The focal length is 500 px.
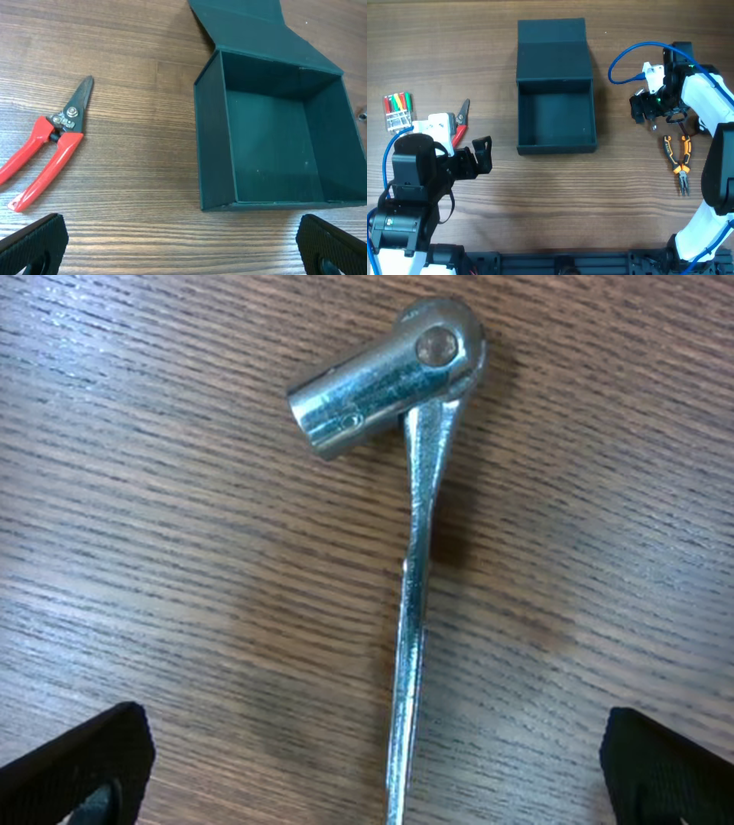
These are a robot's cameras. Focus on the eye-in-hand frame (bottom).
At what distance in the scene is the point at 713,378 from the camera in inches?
3.76

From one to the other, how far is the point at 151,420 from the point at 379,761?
3.75 inches

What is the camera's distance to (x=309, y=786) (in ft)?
0.415

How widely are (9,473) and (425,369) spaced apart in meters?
0.093

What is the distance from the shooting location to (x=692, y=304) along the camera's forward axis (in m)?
0.092

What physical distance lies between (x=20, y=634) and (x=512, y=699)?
0.119 m

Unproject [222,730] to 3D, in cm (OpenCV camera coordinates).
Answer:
(-3.6, 4.5, 12.4)

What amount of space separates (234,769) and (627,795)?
3.56 inches

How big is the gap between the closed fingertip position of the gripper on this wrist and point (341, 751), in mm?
33

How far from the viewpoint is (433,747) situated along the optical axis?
0.121 m

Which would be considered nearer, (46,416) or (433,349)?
(433,349)

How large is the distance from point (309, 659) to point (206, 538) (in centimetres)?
3.6

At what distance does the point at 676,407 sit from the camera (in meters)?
0.097

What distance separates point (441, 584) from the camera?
110 mm

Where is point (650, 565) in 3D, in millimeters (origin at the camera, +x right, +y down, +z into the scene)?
(62, 3, 106)

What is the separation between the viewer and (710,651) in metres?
0.110

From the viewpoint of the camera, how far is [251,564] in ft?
0.366

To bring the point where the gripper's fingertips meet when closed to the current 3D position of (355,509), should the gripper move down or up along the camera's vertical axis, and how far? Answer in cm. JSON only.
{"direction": "up", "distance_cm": 4.3}

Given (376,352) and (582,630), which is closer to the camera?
(376,352)

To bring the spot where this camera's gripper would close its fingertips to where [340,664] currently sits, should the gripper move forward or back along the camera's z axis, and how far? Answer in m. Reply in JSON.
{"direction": "forward", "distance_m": 0.022}

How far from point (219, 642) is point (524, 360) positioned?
9.1cm

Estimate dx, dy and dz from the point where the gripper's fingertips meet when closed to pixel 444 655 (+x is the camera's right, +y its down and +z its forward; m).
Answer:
(0.016, -0.010, 0.020)

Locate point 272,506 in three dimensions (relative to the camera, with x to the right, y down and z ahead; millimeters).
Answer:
(-20, -9, 108)

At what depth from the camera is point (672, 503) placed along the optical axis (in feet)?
0.335

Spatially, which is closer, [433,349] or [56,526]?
[433,349]
